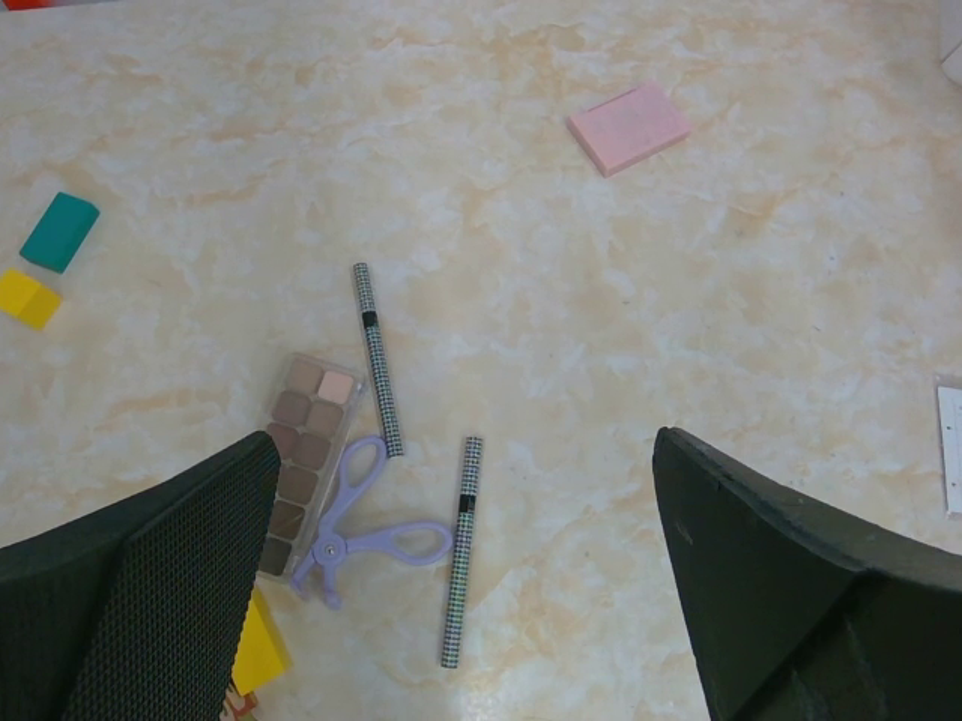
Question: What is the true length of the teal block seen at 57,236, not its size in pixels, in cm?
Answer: 5.0

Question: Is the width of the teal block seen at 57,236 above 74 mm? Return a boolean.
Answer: false

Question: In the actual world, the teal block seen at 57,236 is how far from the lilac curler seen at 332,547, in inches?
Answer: 10.6

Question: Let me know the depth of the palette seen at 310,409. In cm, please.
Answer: 40.0

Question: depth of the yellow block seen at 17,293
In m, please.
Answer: 0.391

